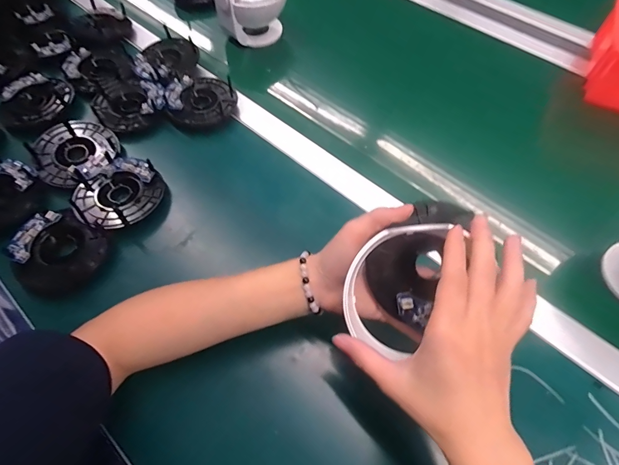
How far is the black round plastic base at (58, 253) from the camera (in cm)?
38.6
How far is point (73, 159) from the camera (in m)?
0.445
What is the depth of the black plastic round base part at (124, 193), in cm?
43.0
